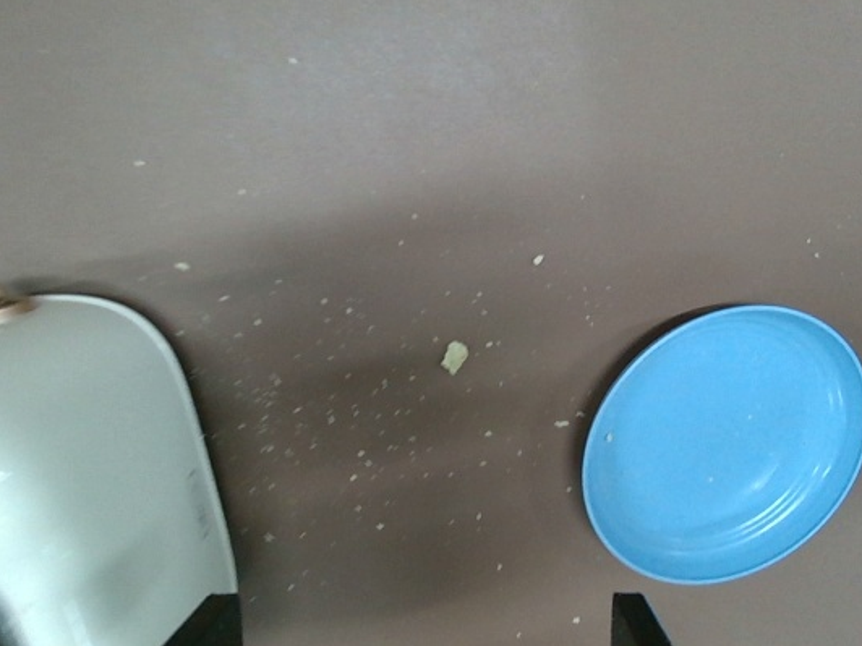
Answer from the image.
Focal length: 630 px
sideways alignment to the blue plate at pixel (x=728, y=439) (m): 0.185 to the right
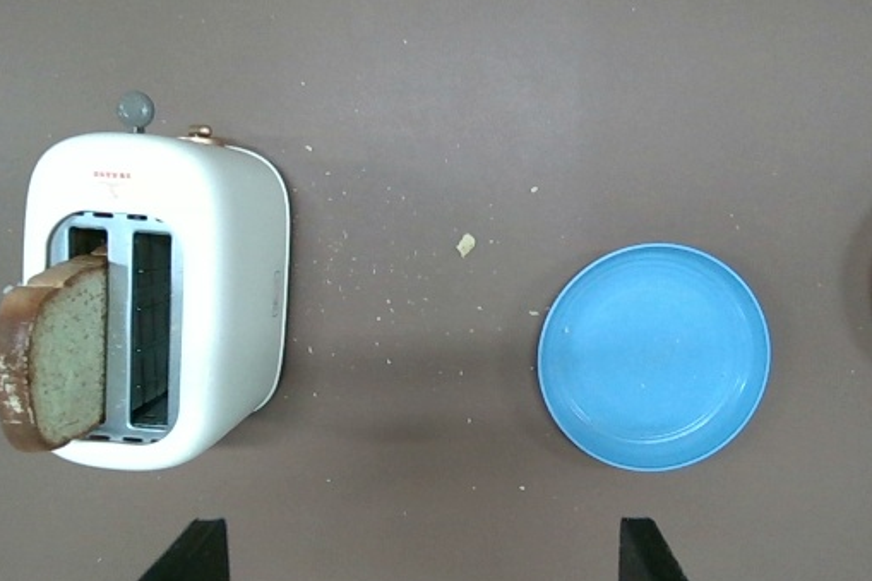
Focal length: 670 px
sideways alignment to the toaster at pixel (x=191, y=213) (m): 0.165 to the left
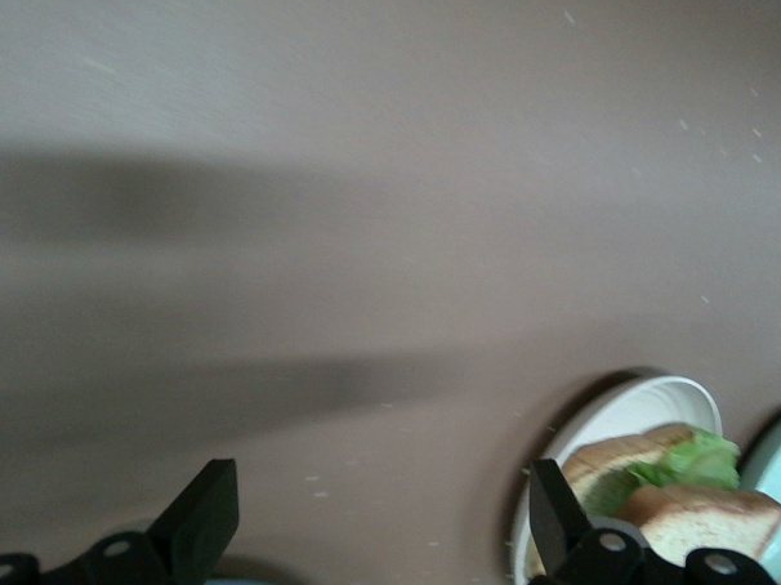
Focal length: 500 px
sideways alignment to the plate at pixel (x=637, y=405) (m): 0.169 to the right
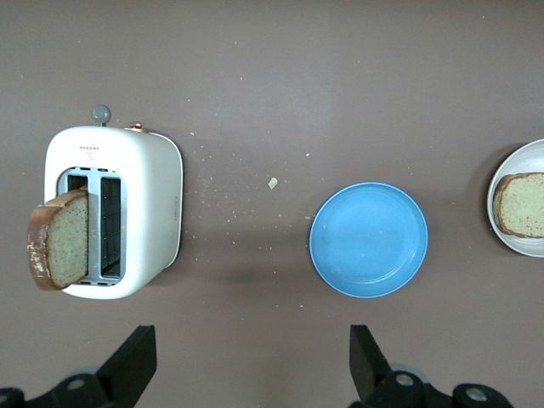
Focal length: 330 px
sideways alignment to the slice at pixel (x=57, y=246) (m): 0.228 to the left
